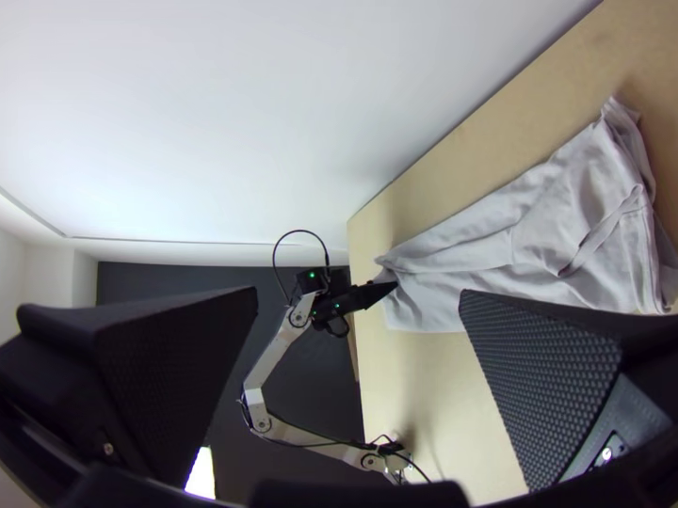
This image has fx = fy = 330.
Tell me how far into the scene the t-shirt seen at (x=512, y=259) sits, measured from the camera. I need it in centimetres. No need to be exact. 39 centimetres
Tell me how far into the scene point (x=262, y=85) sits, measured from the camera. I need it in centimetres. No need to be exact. 42 centimetres
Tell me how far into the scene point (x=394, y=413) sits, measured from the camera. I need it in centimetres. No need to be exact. 75 centimetres
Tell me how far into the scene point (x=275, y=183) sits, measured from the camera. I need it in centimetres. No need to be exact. 77 centimetres
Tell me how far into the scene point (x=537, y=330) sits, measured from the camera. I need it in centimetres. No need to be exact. 6 centimetres
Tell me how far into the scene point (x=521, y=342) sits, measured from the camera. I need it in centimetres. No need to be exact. 7 centimetres
